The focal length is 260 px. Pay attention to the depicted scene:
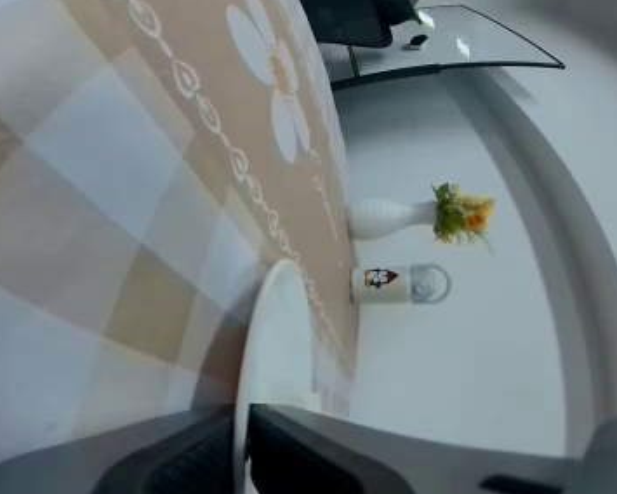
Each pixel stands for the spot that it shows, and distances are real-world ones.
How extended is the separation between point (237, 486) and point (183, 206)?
115 mm

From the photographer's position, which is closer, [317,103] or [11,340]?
[11,340]

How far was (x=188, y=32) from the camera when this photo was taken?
97 mm

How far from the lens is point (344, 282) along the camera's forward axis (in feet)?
1.619

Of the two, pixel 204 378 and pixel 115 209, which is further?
pixel 204 378

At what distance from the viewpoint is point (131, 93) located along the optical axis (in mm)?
65

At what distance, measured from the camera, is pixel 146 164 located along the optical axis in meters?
0.071

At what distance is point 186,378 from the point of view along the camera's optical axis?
78 millimetres

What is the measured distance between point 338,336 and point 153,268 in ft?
1.183

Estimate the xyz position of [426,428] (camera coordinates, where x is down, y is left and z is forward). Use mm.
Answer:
(414, -300, 539)

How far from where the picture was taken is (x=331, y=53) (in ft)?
3.918

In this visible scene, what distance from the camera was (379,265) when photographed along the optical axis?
0.821 m

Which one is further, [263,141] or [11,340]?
[263,141]

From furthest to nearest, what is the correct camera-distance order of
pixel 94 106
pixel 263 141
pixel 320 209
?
1. pixel 320 209
2. pixel 263 141
3. pixel 94 106

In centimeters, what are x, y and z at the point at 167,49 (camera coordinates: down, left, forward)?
(-8.3, 5.2, 8.3)

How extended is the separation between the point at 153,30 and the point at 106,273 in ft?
0.316

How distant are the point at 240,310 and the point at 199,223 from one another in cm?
4.9

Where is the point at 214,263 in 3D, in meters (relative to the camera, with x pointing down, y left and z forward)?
(0.007, 0.039, 0.104)

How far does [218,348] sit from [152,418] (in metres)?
0.041

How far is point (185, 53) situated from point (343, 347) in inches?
17.74

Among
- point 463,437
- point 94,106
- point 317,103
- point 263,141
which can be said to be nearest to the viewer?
point 94,106

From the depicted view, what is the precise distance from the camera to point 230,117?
130 mm

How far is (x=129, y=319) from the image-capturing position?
0.192 feet
